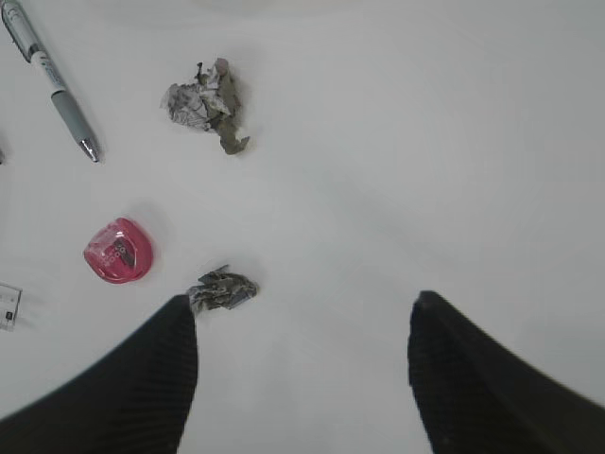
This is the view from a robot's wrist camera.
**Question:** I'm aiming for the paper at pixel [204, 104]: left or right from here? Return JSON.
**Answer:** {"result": "left"}

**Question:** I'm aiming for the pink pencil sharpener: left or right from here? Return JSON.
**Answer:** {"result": "left"}

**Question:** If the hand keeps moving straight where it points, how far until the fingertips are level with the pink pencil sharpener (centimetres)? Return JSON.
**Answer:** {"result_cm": 17.2}

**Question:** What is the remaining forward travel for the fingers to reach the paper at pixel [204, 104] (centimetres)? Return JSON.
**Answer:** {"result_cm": 21.9}

